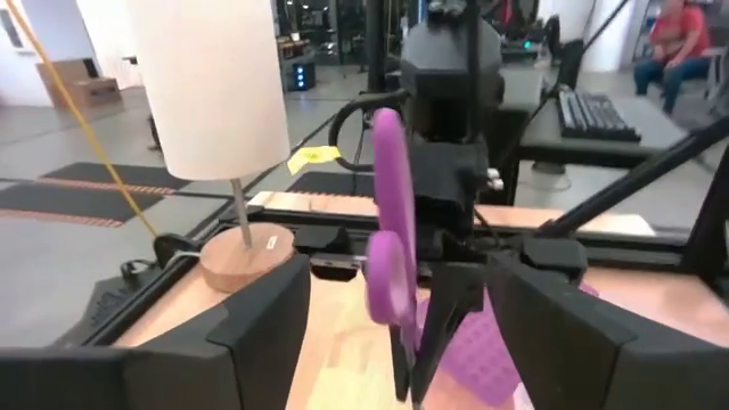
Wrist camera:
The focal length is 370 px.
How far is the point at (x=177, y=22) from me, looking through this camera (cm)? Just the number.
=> 36.2
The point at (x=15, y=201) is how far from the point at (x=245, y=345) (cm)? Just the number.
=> 394.0
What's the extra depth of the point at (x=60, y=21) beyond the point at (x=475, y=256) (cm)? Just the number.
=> 485.3
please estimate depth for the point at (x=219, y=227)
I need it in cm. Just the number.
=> 62.6
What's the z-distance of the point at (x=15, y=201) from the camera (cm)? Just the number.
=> 287.9
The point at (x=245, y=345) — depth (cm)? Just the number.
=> 6.4
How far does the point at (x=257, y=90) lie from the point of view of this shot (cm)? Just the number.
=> 42.4
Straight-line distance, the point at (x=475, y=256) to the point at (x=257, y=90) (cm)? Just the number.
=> 32.1
